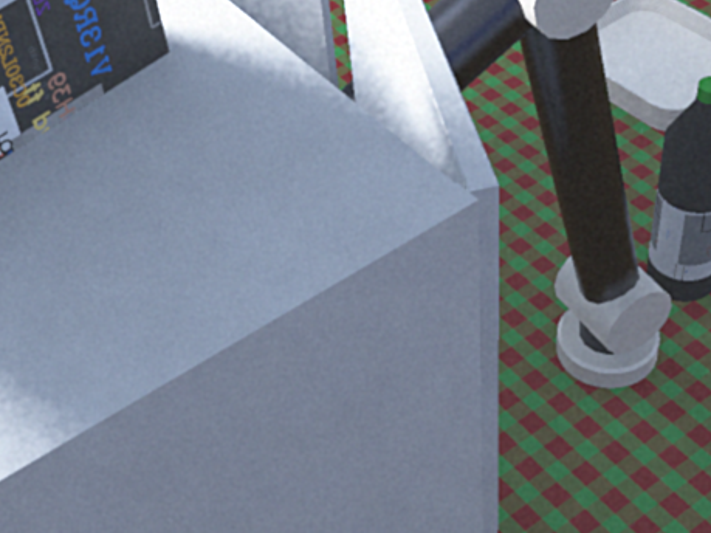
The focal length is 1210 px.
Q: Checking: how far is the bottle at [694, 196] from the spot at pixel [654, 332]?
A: 0.16m
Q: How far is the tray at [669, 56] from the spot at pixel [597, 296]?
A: 0.66m
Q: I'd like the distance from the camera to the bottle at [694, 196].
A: 1.39m
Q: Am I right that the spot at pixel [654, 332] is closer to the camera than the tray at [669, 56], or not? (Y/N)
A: Y
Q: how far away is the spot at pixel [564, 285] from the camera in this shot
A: 1.41m
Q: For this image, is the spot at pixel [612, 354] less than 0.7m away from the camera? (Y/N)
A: N
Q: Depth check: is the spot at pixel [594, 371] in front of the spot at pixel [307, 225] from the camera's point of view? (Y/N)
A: N
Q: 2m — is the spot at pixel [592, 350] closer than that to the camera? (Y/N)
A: Y
